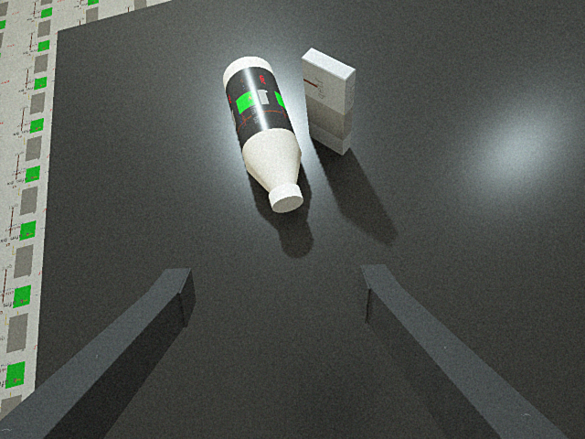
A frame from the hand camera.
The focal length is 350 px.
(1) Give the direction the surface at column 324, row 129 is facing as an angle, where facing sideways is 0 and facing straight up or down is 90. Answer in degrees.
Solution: 0 degrees.
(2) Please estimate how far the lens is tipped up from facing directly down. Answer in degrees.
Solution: 24 degrees.
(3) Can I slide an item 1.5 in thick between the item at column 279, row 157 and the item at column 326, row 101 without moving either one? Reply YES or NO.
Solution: NO.
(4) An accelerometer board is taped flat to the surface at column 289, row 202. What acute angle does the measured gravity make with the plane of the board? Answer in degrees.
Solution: 0 degrees.
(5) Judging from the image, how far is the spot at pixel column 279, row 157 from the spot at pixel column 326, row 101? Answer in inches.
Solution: 2.6 in.
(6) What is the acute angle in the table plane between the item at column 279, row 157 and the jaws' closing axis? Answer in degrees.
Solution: 75 degrees.
